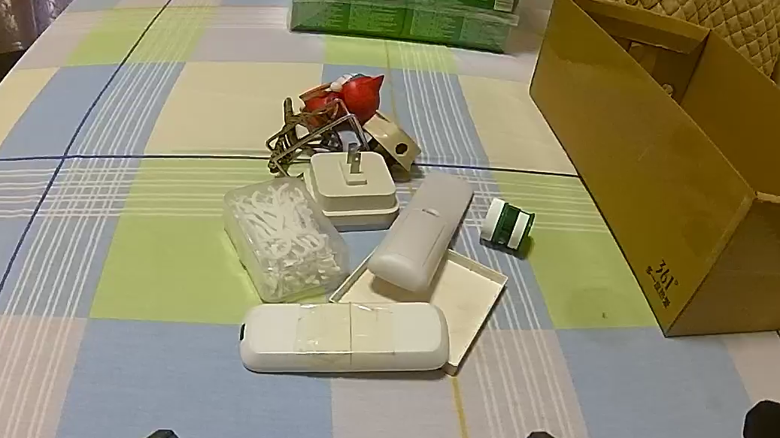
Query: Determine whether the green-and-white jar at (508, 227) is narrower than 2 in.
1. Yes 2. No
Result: 1
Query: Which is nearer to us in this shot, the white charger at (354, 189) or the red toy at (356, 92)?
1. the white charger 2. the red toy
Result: 1
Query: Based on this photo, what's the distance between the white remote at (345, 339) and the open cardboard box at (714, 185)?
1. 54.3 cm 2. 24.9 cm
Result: 2
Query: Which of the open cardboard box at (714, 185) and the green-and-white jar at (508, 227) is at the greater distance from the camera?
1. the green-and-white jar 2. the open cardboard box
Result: 1
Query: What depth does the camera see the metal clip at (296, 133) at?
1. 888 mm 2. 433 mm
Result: 2
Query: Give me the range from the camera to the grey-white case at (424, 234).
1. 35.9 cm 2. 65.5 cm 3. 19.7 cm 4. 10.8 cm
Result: 1
